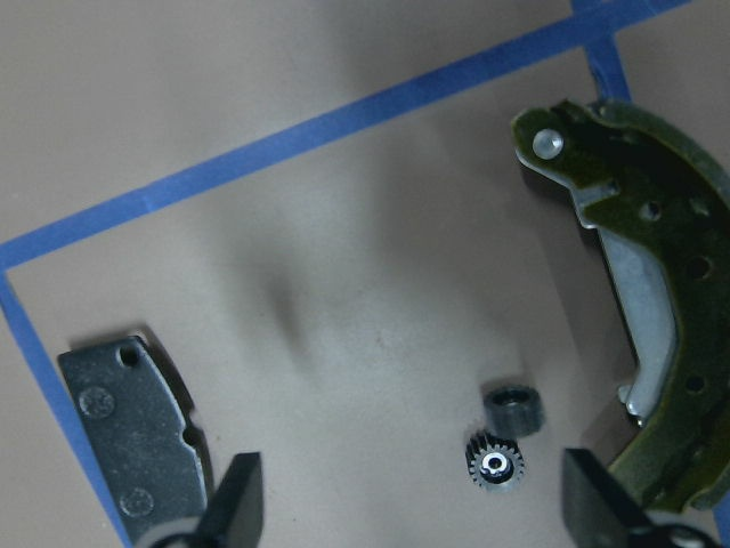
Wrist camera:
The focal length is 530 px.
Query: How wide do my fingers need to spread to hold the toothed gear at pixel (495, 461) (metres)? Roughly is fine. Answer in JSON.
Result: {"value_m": 0.02}
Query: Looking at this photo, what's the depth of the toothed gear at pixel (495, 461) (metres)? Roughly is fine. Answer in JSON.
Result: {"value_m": 0.21}
